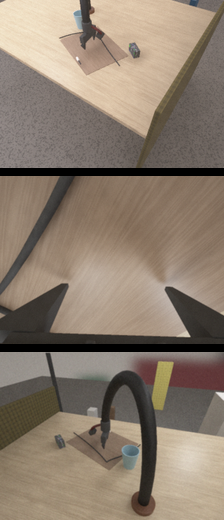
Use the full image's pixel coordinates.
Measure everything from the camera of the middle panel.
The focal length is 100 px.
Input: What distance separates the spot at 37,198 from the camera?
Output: 6.4 cm
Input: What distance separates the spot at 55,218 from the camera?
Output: 7.0 cm
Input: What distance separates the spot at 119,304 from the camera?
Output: 11.5 cm
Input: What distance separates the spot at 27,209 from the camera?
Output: 6.7 cm
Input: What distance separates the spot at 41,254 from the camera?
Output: 8.3 cm
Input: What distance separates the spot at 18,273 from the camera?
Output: 9.2 cm
